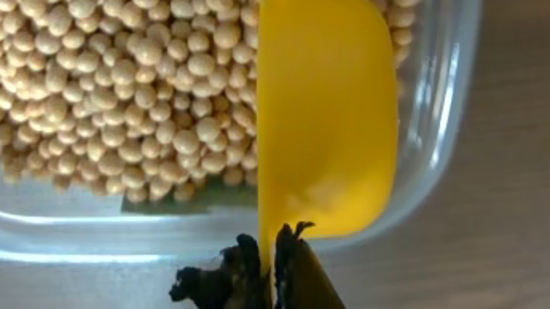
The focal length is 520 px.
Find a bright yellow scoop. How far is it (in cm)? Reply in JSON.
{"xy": [327, 74], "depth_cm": 11.2}
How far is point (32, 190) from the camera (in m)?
0.165
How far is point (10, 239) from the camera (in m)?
0.156
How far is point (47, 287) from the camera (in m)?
0.270
